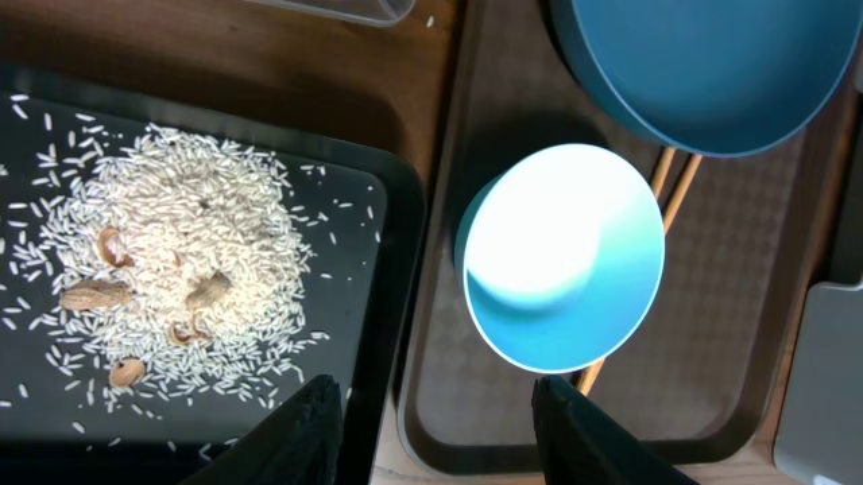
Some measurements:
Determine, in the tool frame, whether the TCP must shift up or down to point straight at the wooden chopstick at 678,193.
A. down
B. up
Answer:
A. down
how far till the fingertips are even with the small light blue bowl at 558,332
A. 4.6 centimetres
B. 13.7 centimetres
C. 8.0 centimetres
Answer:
B. 13.7 centimetres
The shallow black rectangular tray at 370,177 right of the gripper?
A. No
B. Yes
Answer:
A. No
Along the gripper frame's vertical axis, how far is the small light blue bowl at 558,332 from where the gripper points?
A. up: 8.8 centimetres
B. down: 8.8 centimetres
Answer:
B. down: 8.8 centimetres
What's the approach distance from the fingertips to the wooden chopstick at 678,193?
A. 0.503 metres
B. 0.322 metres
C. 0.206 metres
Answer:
C. 0.206 metres
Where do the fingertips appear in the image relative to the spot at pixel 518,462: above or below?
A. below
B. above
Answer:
B. above
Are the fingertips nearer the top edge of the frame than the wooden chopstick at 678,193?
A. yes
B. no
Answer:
B. no
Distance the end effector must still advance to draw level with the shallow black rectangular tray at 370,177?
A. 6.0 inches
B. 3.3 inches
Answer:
A. 6.0 inches
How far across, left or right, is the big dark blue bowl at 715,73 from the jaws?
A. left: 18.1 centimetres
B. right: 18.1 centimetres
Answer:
B. right: 18.1 centimetres
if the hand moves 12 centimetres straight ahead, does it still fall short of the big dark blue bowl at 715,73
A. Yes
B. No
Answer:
A. Yes
